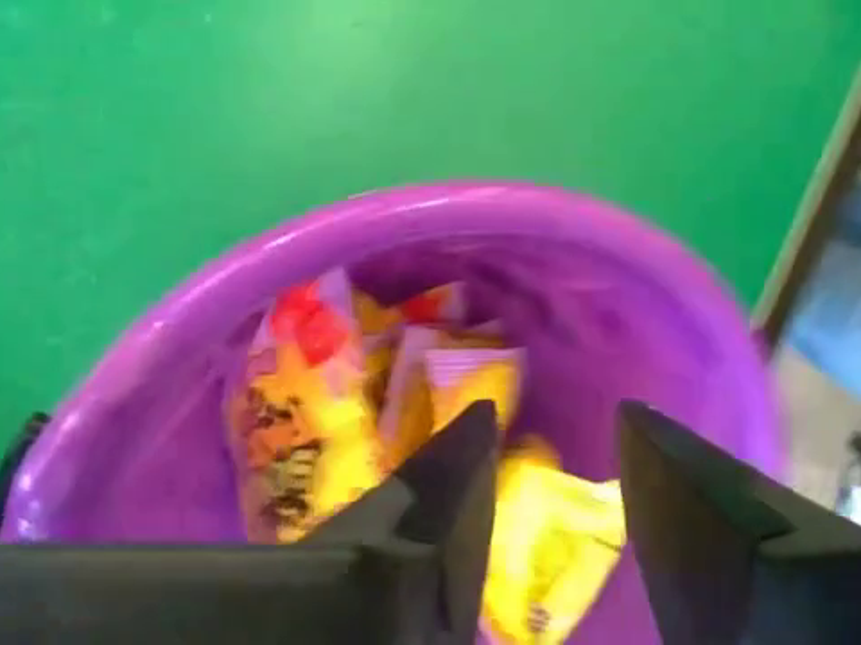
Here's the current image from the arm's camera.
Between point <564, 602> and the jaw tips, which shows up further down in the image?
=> Point <564, 602> is further down in the image.
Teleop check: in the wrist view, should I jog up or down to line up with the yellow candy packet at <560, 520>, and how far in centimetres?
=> Roughly 5.3 cm down.
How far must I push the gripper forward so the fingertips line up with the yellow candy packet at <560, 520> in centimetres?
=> Close to 4.1 cm.
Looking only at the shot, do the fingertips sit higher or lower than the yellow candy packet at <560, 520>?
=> In the shot, the fingertips appear higher than the yellow candy packet at <560, 520>.
